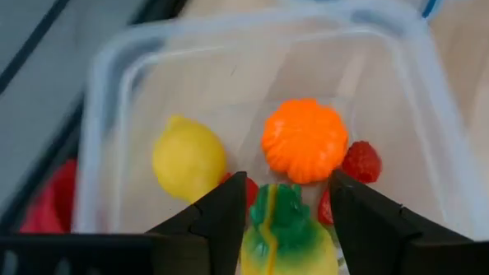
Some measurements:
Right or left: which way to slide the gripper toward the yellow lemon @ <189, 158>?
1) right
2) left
2
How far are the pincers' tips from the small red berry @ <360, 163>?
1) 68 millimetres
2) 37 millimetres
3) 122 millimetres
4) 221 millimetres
1
